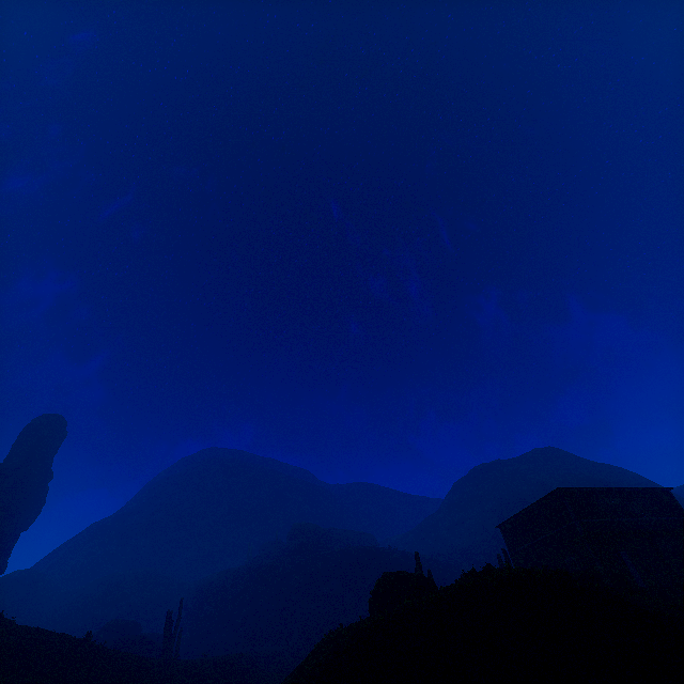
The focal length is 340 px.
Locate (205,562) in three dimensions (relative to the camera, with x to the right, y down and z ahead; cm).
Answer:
(-2834, 4590, 7112)

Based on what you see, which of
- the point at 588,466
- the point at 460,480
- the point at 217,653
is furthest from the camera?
the point at 460,480

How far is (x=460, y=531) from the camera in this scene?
200ft

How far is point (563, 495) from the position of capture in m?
24.0

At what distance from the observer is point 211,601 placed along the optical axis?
1905 inches

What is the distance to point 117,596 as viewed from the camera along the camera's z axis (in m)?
53.1

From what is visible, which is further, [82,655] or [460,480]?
[460,480]

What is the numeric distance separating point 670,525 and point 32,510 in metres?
77.1

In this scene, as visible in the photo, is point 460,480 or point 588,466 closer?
point 588,466

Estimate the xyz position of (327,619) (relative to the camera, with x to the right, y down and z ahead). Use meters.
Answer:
(-1.68, 32.21, 39.72)

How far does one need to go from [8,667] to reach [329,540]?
45391 mm

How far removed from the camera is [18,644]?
68.7 feet

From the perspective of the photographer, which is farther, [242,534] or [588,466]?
[242,534]

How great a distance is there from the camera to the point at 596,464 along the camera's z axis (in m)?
62.9

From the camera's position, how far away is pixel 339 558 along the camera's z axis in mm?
48812

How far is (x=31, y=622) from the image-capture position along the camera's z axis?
49.9m

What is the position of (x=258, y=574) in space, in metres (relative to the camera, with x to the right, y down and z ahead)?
(-12.17, 33.71, 49.59)

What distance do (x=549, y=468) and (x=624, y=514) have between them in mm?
49199

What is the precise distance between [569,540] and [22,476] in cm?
6898

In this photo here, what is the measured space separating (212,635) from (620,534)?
47.2 metres

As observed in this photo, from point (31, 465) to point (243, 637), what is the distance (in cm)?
4210

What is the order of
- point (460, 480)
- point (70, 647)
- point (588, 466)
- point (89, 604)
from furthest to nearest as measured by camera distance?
point (460, 480)
point (588, 466)
point (89, 604)
point (70, 647)

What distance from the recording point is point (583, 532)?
877 inches
